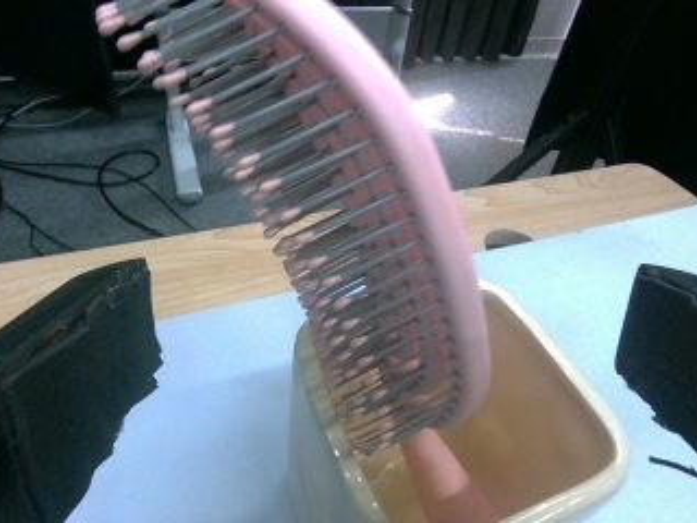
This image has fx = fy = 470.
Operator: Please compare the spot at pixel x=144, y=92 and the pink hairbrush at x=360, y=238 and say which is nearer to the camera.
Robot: the pink hairbrush at x=360, y=238
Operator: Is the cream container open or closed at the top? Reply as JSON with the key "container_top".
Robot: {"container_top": "open"}
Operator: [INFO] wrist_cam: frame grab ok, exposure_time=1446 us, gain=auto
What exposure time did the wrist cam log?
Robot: The logged exposure time is 1446 us.
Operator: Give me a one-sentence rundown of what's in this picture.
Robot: A pink hairbrush stands handle-down in a cream container on a light blue surface over a wood-look table, with dark gripper fingers at both sides and cables on the floor behind.
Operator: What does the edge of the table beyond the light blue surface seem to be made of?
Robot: It looks like wood or a wood-effect laminate.
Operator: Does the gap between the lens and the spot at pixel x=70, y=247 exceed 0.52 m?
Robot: yes
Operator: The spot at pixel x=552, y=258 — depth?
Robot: 0.363 m
